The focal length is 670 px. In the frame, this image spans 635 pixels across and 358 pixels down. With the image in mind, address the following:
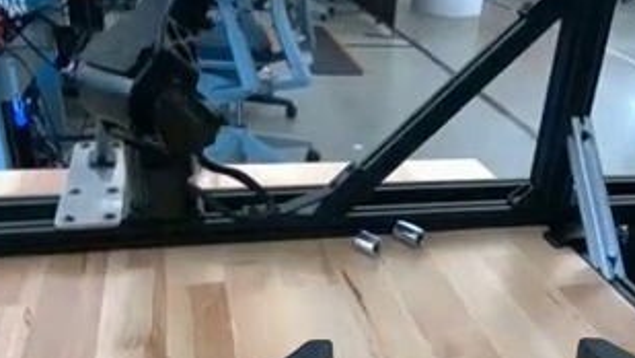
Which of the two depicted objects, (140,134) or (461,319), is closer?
(461,319)

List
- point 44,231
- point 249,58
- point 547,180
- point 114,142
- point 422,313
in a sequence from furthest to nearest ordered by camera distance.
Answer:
point 249,58
point 114,142
point 547,180
point 44,231
point 422,313

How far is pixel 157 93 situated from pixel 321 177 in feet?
0.75

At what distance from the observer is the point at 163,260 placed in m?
0.55

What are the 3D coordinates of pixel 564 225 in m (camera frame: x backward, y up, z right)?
(-0.619, -0.044, 0.239)

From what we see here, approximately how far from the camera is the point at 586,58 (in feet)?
1.89

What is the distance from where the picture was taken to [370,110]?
3420mm

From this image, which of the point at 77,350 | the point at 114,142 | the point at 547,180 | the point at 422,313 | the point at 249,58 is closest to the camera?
the point at 77,350

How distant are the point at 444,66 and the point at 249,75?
2224mm

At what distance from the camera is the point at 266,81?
8.042 feet

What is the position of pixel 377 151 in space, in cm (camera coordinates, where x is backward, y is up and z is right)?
(-59.0, 2.3, 5.4)

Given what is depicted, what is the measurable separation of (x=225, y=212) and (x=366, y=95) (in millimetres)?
3115

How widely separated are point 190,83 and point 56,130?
7.302ft

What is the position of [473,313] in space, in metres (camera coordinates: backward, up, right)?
(-0.492, -0.103, 0.120)

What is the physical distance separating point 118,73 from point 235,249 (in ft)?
0.54

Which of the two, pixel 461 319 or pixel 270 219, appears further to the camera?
pixel 270 219

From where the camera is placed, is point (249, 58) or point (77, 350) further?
point (249, 58)

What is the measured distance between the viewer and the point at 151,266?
0.55m

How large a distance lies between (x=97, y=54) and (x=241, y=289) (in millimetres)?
208

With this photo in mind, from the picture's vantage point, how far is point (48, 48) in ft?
8.35

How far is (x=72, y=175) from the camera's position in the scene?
2.105ft

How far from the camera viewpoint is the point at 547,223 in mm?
633

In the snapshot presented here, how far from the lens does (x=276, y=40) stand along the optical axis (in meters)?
2.56
